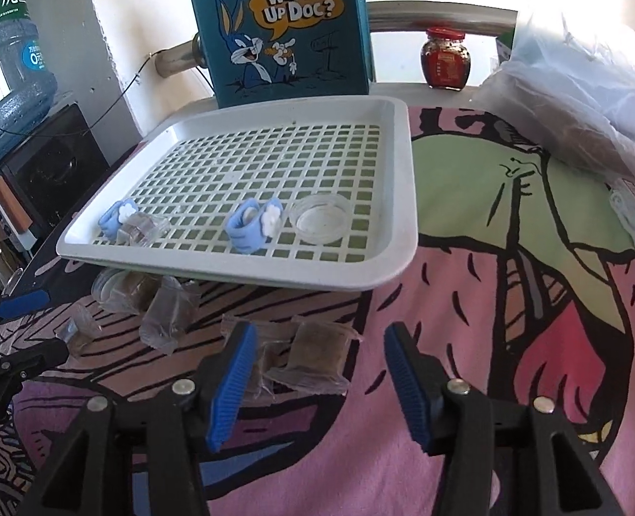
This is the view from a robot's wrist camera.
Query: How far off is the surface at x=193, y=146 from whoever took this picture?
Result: 0.351 metres.
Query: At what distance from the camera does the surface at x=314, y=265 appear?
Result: 0.151 metres.
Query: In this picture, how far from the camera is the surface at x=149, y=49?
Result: 0.445 metres.
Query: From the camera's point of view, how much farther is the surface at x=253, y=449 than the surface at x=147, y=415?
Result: 0.059 metres.
